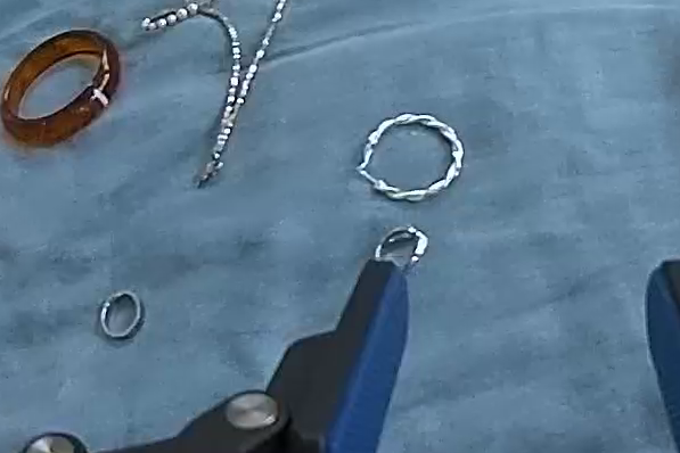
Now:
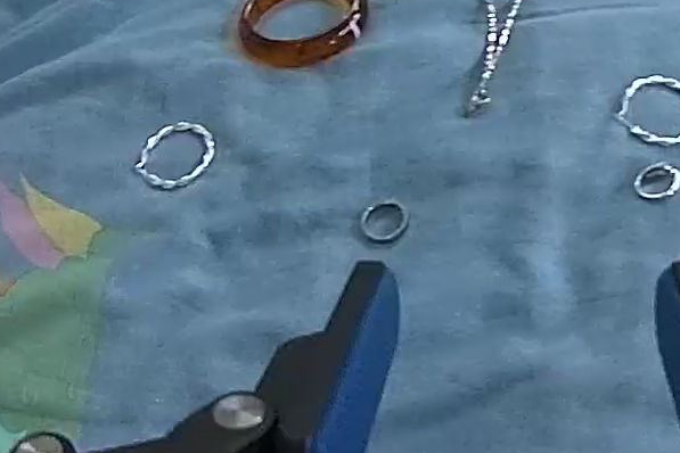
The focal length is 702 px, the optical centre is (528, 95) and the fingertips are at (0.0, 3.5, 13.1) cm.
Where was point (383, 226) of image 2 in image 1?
[119, 321]
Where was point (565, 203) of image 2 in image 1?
[296, 282]
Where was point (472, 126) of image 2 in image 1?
[204, 199]
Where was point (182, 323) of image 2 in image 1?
out of view
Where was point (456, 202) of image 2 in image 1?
[186, 289]
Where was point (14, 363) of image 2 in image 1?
out of view
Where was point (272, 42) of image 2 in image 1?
[24, 121]
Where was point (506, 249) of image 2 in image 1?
[233, 342]
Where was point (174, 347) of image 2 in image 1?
out of view
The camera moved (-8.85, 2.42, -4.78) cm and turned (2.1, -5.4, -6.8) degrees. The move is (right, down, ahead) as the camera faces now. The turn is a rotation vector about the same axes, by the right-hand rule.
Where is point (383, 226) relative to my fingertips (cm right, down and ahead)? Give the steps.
In image 1: (119, 321)
Lens distortion: too large to triangulate
Depth by eye: about 29.6 cm
Right of the camera: about -6.3 cm
Down from the camera: about 5.7 cm
Offset = (right, down, depth) - fingertips = (-6.3, 5.7, 29.6) - (0.0, 3.5, 13.1) = (-6.3, 2.2, 16.5) cm
Would closing now pinch that exact spot? no
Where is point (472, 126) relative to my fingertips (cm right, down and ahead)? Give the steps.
In image 1: (204, 199)
Lens distortion: too large to triangulate
Depth by eye: about 32.8 cm
Right of the camera = (x - centre x) * depth / focal length = (472 - 528) * 32.8 / 702 = -2.6 cm
Down from the camera = (y - centre y) * depth / focal length = (126 - 95) * 32.8 / 702 = 1.4 cm
Offset = (right, down, depth) - fingertips = (-2.6, 1.4, 32.8) - (0.0, 3.5, 13.1) = (-2.6, -2.1, 19.7) cm
Would closing now pinch that exact spot? no
